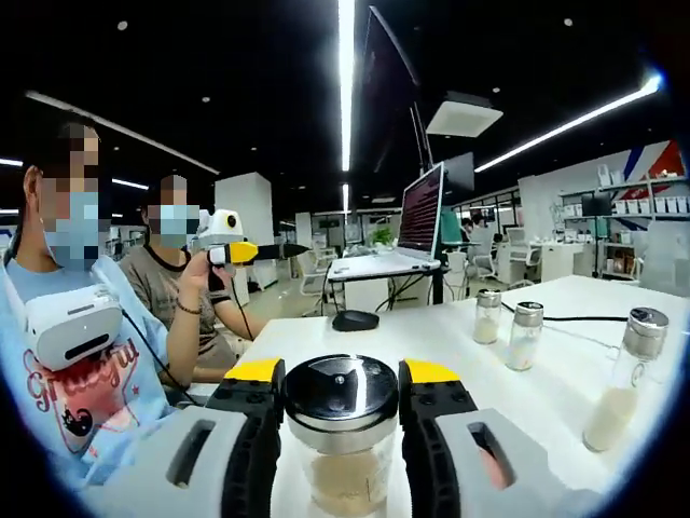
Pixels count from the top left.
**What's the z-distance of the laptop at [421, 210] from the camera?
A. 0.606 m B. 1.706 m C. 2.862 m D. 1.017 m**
A

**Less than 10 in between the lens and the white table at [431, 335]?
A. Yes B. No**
B

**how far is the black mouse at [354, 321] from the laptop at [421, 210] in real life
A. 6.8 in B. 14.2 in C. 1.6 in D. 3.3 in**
B

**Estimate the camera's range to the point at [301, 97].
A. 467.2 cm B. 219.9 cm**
B

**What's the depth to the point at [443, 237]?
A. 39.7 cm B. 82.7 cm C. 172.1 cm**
C

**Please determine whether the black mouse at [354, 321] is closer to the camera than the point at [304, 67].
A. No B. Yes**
B

